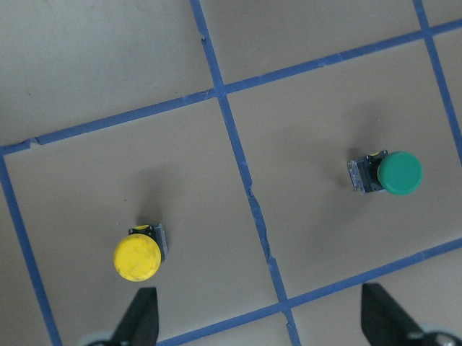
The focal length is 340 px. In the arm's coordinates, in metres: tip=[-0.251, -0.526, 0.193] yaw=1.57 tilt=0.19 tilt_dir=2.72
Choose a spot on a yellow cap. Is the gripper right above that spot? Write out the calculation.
Yellow cap: pixel (137, 254)
Spot straight below the gripper: (230, 239)
Error right in the image: about -0.082 m
Error up in the image: about 0.000 m
Image right, in the arm's axes = (cos(yaw), sin(yaw)) = (cos(1.57), sin(1.57)) = (0.001, 1.000)
Image up, in the arm's axes = (-sin(yaw), cos(yaw)) = (-1.000, 0.001)
Move = error right * image right + error up * image up = -0.082 * (0.001, 1.000) + 0.000 * (-1.000, 0.001) = (0.000, -0.082) m
New position = tip + move = (-0.251, -0.526) + (0.000, -0.082) = (-0.251, -0.608) m
Distance to move = sqrt(0.000^2 + (-0.082)^2) = 0.082 m
Lined up (within 0.02 m)? 0.082 >= 0.02, so no
